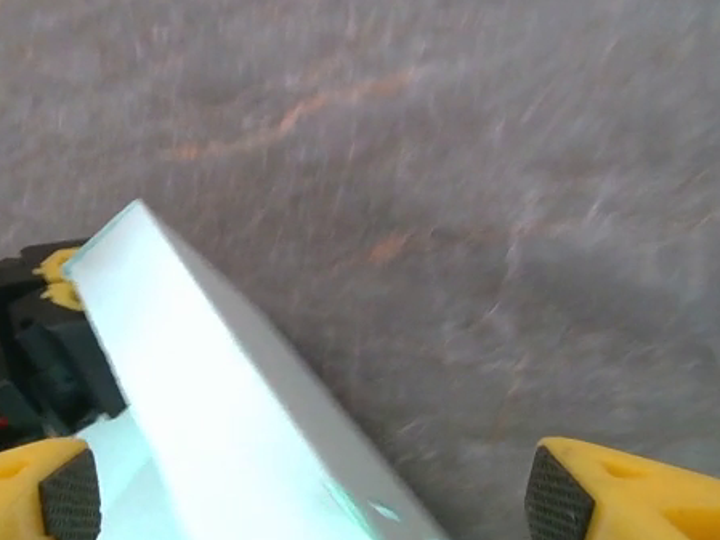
Q1. Tell me the distance from the viewpoint to the box at column 223, row 414. Use centimetres. Answer in JSON.
A1. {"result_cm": 16.6}

Q2. Which is more close to camera, pixel column 162, row 125 or pixel column 124, row 444? Answer in JSON.
A2. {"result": "pixel column 124, row 444"}

Q3. From the camera's point of view, how much farther is pixel column 69, row 56 than pixel column 329, row 223? Use centimetres. Answer in JSON.
A3. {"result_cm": 17.7}

